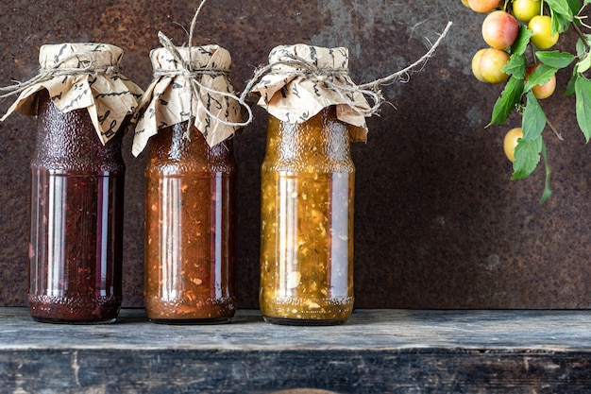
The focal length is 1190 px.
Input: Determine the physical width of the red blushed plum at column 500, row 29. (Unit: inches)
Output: 1.0
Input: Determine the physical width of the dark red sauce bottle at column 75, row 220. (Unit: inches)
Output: 2.4
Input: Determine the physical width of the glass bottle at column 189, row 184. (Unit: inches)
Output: 2.4
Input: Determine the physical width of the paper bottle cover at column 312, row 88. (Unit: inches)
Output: 2.8
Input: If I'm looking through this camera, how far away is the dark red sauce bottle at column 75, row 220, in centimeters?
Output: 82.6
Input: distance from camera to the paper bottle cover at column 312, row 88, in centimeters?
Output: 81.6
